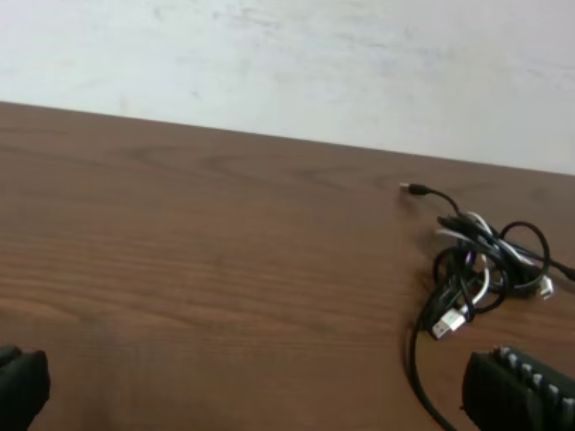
**Which is nearest the camera out of the point at (428, 331) and the point at (222, 37)?**
The point at (428, 331)

**The point at (235, 44) — depth?**
Roughly 558 millimetres

**What depth does the camera see the point at (527, 386) at?**
Roughly 80 millimetres

**Camera distance of the point at (406, 334)?**
Roughly 360 millimetres

**Give me the difference in range between the point at (510, 236) and the point at (9, 365), the first being farther.**
Roughly 451 millimetres

**How far does the point at (510, 236) sit from the point at (222, 37)?**
Roughly 408 millimetres

